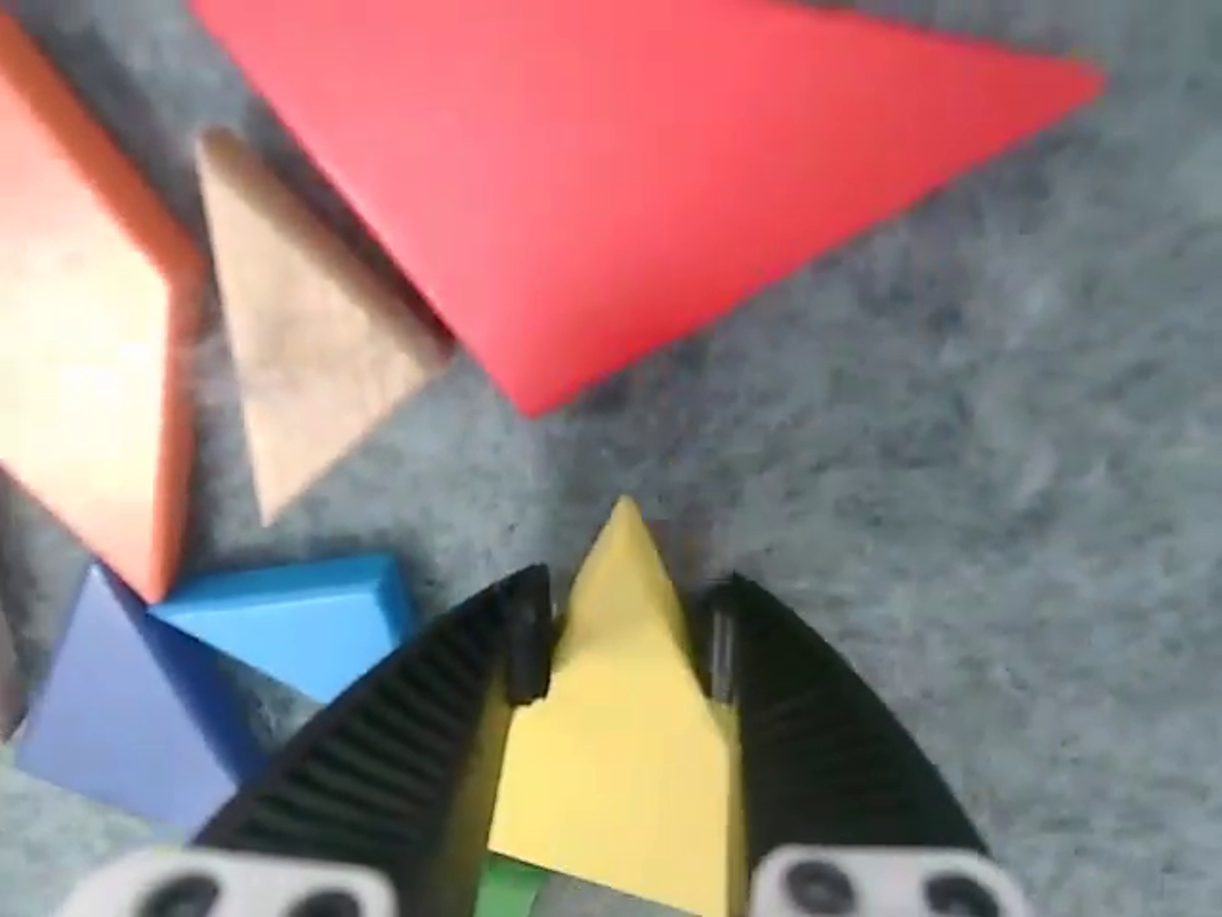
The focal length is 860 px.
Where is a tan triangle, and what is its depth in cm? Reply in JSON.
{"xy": [308, 344], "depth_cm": 9.8}
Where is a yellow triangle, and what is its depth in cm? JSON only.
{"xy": [621, 767], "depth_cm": 12.6}
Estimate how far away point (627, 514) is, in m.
0.11
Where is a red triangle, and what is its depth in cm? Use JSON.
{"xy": [631, 172], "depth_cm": 8.8}
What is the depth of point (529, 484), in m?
0.12
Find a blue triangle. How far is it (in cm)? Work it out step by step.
Pixel: (289, 612)
Edge pixels: (275, 566), (292, 689)
Apparent size = √((292 − 275)² + (689 − 566)²) = 124 px
Physical size ≈ 1.8 cm
Distance = focal length × physical size / apparent size = 860 × 1.8 / 124 = 12.5 cm
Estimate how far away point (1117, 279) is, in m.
0.10
